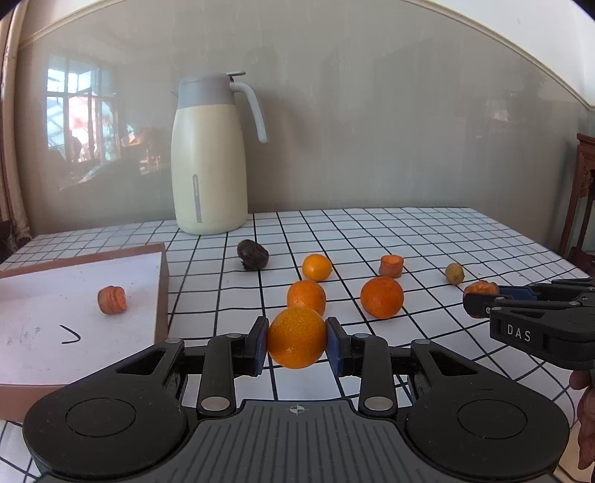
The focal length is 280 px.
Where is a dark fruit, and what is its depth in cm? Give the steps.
Position in the image: (253, 255)
Edge pixels: (245, 239), (260, 268)
Size in the image = √((260 − 245)² + (268 − 239)²) = 33 px
True size ≈ 4.0 cm
Distance from the camera = focal length × true size ÷ size in the image = 280 × 4.0 ÷ 33 = 33.9 cm
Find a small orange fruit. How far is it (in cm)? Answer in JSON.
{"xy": [296, 343], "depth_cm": 12.4}
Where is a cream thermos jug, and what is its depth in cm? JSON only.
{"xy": [207, 141], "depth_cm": 39.3}
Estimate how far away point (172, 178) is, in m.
0.425
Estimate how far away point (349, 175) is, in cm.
59.7
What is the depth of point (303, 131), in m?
0.542
